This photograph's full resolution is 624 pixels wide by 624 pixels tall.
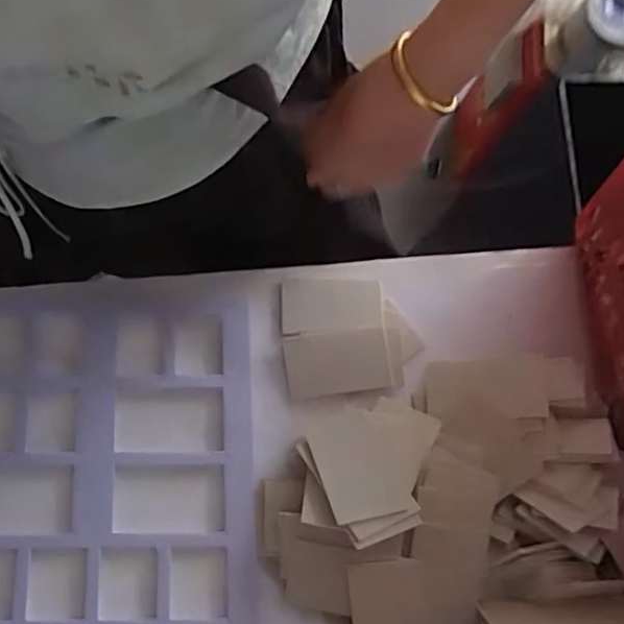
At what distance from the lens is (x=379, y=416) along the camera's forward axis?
49.8 cm

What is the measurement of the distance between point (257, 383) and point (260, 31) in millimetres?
259

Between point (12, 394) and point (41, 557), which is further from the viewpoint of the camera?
point (12, 394)

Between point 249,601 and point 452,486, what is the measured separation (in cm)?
18.0

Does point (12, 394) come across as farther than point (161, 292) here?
No

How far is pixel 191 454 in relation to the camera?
1.506ft

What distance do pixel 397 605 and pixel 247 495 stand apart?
0.460ft

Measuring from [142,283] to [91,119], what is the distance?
0.525 feet

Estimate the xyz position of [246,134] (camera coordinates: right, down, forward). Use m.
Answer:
(-0.052, -0.125, 0.447)

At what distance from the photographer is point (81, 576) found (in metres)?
0.403

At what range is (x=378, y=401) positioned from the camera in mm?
509

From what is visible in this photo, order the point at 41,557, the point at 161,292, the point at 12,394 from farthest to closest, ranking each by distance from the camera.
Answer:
1. the point at 161,292
2. the point at 12,394
3. the point at 41,557

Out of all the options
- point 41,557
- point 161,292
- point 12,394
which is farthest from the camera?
point 161,292

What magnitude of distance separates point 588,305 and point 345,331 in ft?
0.692

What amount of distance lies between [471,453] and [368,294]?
0.161 metres

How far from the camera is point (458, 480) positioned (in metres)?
0.466

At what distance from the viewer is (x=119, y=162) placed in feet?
1.345

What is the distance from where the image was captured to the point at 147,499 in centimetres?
43.6

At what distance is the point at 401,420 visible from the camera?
0.500 m

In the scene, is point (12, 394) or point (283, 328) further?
point (283, 328)

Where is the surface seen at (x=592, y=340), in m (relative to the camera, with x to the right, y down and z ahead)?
(0.233, 0.033, 0.568)

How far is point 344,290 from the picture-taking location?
54.4cm

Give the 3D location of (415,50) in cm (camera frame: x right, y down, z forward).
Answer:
(6.2, -16.9, 44.4)
